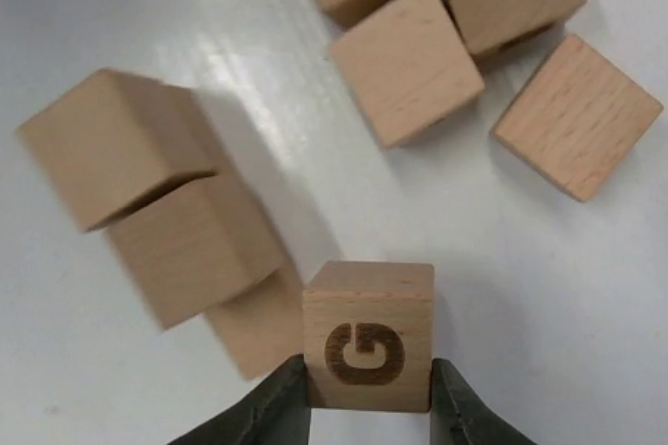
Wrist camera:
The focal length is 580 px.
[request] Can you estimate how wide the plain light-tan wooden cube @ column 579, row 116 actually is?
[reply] 2.9 cm
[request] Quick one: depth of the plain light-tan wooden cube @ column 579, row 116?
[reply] 14.1 cm
